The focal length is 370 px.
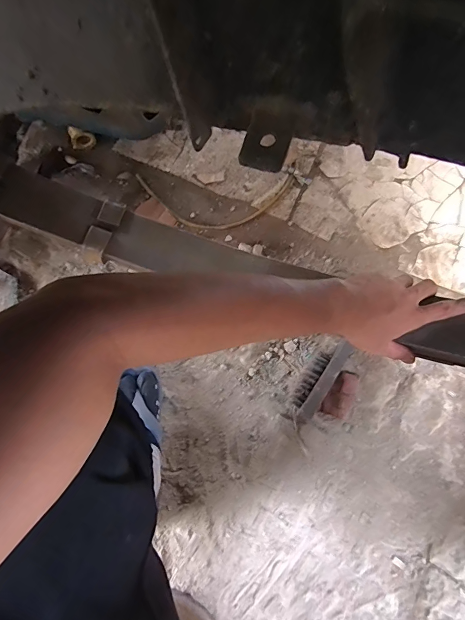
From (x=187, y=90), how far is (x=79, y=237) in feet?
1.09

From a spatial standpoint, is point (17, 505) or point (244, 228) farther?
point (244, 228)

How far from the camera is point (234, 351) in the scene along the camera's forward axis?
663mm

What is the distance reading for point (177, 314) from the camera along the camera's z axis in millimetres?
223

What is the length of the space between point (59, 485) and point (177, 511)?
51.6 cm

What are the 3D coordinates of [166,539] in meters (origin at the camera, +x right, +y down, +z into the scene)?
(-0.108, 0.374, 0.605)

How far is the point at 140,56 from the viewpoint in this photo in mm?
153

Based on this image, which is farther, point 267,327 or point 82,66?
point 267,327

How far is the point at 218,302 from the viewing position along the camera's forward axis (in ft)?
0.81

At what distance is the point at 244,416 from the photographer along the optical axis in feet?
2.09

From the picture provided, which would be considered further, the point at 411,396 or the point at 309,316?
the point at 411,396

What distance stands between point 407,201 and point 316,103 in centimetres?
69.6

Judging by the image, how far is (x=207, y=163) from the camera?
0.79 meters

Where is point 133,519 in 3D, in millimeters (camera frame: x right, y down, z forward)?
(-65, 139, 245)

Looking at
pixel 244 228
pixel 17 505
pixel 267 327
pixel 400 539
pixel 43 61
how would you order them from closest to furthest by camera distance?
pixel 17 505
pixel 43 61
pixel 267 327
pixel 400 539
pixel 244 228

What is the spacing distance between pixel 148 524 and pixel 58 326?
0.18 meters

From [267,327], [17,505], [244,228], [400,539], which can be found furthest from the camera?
[244,228]

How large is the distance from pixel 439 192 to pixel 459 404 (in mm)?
424

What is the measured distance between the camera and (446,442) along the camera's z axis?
24.20 inches

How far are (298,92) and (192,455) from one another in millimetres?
599

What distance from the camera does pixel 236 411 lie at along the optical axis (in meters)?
0.64

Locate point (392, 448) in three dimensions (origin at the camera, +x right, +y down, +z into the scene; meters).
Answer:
(0.268, 0.232, 0.620)

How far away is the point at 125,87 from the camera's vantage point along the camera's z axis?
0.17 m
